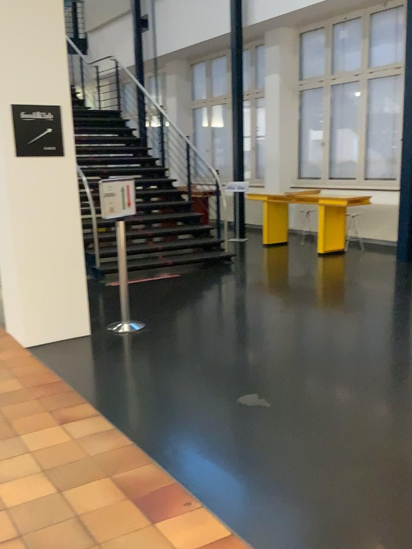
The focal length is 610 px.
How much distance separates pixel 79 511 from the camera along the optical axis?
2.67 m

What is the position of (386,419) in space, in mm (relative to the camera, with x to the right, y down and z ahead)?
(1063, 857, 3561)

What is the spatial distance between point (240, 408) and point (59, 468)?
1205 millimetres

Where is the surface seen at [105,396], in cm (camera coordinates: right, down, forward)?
(-68, 82, 407)

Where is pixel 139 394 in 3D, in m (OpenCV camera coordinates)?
(-0.45, 0.81, 4.10)

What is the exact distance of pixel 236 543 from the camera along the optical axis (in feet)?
7.92

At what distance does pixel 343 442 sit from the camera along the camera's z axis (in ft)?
10.7

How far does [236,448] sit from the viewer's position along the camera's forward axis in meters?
3.25

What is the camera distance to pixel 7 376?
444 cm

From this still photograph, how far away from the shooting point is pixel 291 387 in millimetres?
4075

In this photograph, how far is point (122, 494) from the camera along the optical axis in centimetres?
281

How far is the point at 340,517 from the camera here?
2.57 metres

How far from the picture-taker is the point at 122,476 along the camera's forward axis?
297 centimetres
